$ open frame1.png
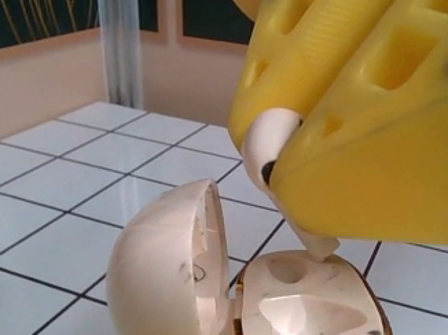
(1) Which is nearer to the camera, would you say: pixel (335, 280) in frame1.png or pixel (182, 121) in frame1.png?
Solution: Looks like pixel (335, 280) in frame1.png.
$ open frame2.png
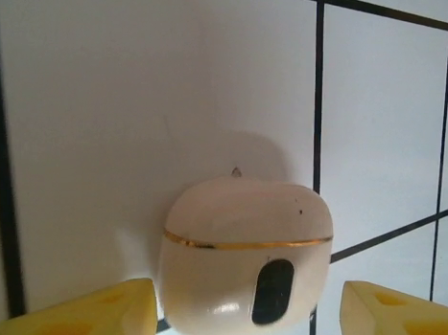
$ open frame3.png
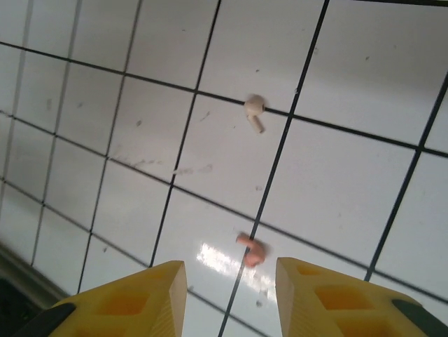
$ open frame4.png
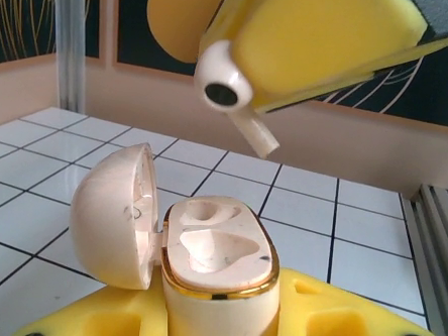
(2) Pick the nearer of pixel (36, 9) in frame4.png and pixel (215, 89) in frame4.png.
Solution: The closer one is pixel (215, 89) in frame4.png.
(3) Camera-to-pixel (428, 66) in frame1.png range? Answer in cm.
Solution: Estimated at 7.2 cm.
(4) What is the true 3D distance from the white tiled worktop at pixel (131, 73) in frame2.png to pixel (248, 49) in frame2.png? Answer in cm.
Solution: Roughly 3.8 cm.
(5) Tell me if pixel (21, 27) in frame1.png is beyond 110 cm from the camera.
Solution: No
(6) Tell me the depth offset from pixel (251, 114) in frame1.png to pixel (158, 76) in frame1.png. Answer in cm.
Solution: My estimate is 79.4 cm.
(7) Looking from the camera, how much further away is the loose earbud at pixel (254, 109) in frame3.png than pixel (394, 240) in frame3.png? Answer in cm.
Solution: Estimated 3.8 cm.
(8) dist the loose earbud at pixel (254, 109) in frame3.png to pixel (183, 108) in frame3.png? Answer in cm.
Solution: ~7.9 cm
